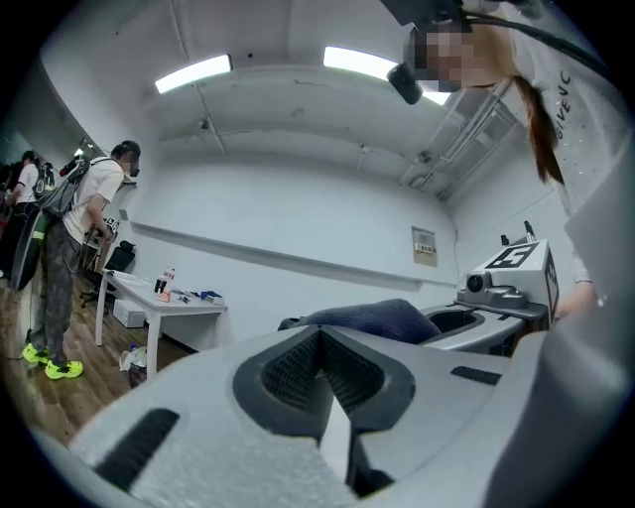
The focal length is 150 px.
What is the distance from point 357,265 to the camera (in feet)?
5.601

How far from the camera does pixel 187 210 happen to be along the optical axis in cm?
178.6

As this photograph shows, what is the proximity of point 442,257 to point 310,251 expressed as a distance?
190.4 cm

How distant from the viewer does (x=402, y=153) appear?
1.746 m

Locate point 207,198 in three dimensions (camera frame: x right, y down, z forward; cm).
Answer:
(-162.0, -79.9, 186.0)

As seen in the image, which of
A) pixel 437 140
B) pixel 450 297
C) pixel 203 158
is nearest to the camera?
pixel 437 140

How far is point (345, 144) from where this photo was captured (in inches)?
72.05

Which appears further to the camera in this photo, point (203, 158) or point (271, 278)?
point (203, 158)

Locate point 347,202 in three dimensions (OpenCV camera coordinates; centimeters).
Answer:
(41.2, -67.9, 195.7)

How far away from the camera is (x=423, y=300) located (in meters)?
1.705

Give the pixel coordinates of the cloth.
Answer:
[382, 320]

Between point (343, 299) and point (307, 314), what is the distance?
45.2 centimetres

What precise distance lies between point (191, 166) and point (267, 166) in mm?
1555

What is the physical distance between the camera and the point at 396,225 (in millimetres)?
1905

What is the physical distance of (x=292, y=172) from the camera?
2.068m

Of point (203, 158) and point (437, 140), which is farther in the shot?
point (203, 158)

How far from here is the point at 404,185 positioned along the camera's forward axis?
2164mm

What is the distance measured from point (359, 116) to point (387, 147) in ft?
1.909
